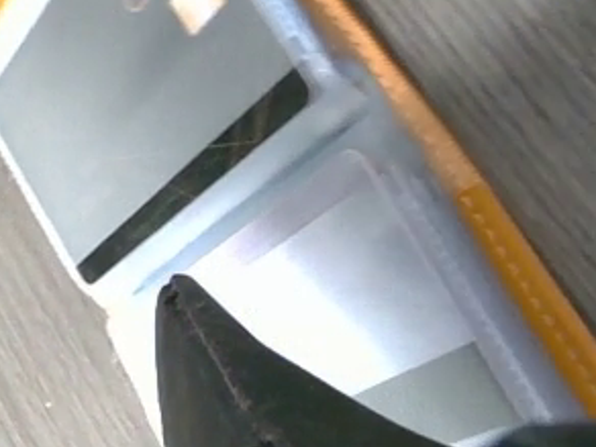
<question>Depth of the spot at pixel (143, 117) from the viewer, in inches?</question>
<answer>6.8 inches</answer>
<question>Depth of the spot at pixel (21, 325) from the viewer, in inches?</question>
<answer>9.8 inches</answer>
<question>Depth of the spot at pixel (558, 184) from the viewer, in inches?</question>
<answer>5.6 inches</answer>
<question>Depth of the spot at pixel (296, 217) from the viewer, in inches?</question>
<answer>6.3 inches</answer>
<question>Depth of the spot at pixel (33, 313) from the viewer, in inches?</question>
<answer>9.6 inches</answer>
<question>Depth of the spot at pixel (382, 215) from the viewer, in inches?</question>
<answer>5.8 inches</answer>
